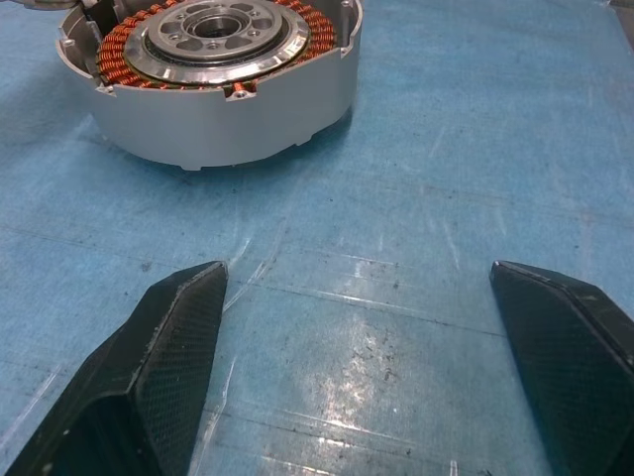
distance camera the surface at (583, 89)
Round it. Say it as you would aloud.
Sixteen centimetres.

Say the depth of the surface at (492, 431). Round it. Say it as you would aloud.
Eight centimetres.

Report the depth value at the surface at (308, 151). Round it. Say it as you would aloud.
Fourteen centimetres.

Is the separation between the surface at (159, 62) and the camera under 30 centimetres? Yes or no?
Yes.

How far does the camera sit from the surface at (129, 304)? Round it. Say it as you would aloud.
Ten centimetres.

